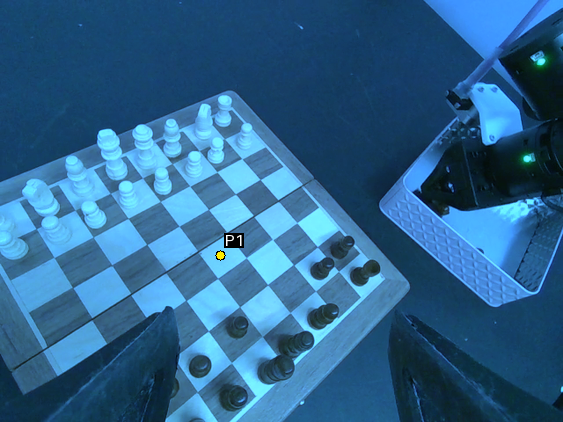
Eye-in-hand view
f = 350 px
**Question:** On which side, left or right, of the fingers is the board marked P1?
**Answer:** left

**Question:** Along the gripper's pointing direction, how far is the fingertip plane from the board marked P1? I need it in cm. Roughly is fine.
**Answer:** 18

